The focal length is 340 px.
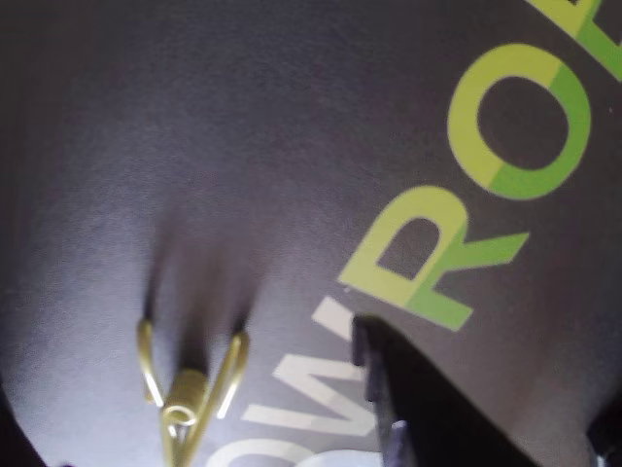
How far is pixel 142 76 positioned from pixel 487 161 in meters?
0.106

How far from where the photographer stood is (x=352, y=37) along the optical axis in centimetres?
9.1

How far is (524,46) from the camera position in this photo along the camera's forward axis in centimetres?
9.3

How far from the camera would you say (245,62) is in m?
0.092

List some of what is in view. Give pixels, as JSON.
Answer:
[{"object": "clip", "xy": [187, 394]}]

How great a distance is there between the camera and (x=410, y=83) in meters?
0.096

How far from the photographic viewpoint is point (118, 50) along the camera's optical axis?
0.296 feet

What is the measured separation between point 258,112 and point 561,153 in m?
0.096

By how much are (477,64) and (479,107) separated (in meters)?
0.012

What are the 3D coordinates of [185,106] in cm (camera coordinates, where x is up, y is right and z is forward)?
(4.2, -2.8, 9.6)

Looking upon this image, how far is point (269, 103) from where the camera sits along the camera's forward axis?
0.317 ft

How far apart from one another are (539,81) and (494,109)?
0.048ft

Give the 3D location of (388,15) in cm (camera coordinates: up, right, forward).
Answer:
(6.4, 2.8, 8.9)

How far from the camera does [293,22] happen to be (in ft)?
0.293

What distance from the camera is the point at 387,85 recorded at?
0.096m
